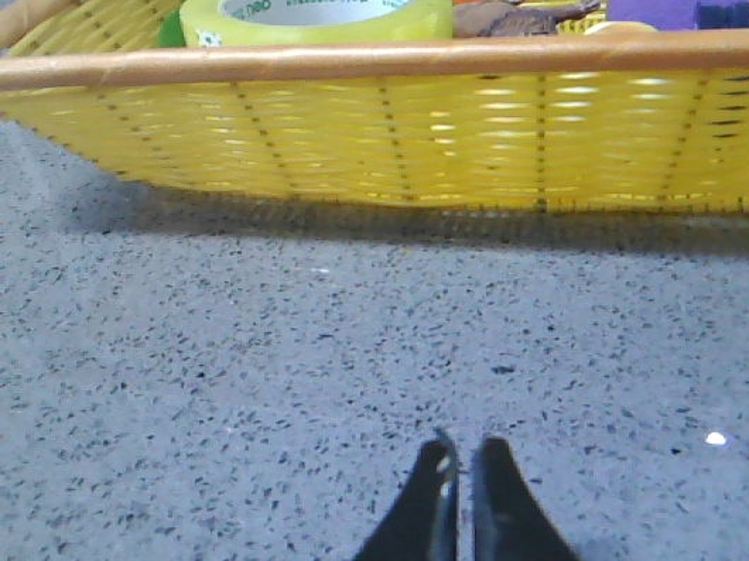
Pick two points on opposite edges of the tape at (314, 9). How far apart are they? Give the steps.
True span ≈ 11.0 cm
Edge pixels: (178, 12), (452, 8)
Span in the image = √((452 - 178)² + (12 - 8)²) = 274 px
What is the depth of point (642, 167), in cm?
21.9
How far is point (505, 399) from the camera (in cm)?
18.4
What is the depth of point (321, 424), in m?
0.180
